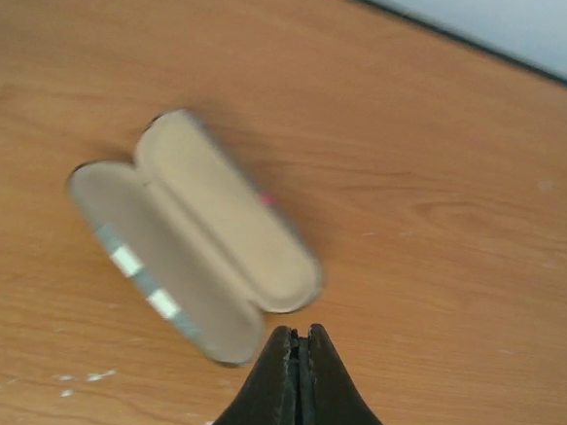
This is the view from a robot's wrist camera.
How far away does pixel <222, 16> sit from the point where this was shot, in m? 0.328 meters
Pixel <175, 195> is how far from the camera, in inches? 10.6 inches
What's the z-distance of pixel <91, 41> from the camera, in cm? 29.3 centimeters
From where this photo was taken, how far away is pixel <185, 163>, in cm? 25.9 centimeters
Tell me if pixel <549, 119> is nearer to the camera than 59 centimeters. yes
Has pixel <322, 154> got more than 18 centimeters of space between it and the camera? yes
